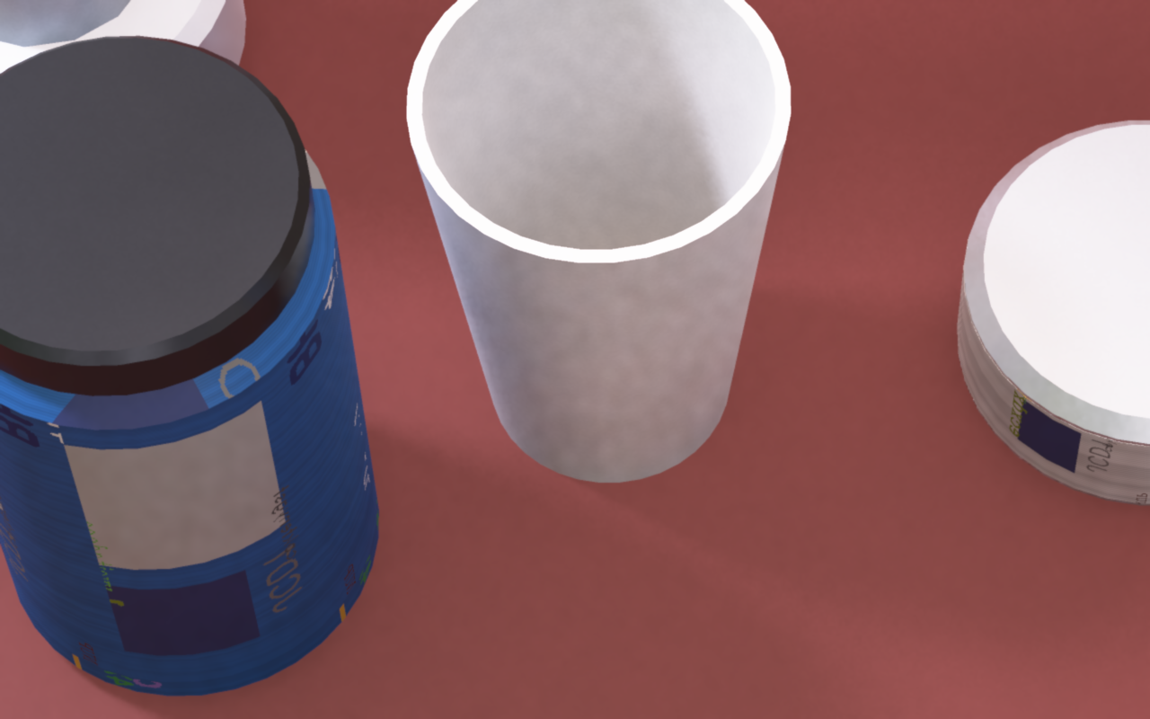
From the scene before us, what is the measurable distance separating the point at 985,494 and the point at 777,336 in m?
0.062

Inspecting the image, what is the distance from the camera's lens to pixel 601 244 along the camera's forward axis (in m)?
0.850

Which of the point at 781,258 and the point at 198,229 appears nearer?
the point at 198,229

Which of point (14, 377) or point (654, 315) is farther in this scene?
point (654, 315)

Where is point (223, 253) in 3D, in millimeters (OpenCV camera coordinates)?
(-66, -20, 704)

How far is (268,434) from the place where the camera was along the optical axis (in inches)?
28.75

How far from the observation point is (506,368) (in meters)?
0.801

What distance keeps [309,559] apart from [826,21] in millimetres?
208

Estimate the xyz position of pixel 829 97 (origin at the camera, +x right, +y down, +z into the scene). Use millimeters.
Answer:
(61, -62, 890)

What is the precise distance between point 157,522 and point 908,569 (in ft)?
0.583

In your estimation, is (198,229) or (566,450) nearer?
(198,229)

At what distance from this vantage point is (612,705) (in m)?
0.808

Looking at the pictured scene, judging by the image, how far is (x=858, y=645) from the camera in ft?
2.670

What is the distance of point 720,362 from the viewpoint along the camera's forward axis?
807mm

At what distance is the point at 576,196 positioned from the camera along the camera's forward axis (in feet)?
2.741

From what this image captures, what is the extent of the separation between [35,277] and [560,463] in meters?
0.168

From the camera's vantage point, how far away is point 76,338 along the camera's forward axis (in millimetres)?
695
